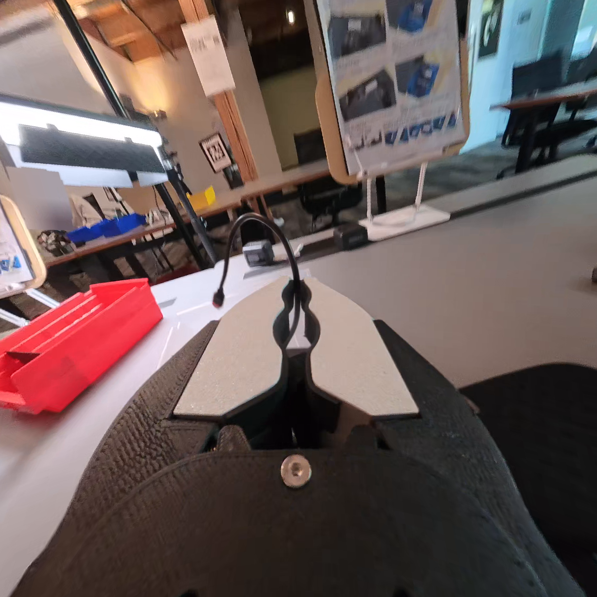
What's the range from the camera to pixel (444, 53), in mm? 544
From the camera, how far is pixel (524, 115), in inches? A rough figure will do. 89
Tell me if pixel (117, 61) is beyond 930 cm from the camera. No
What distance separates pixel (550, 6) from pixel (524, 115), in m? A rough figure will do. 3.46
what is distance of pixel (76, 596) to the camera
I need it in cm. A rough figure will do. 4
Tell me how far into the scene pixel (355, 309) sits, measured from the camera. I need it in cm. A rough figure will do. 10
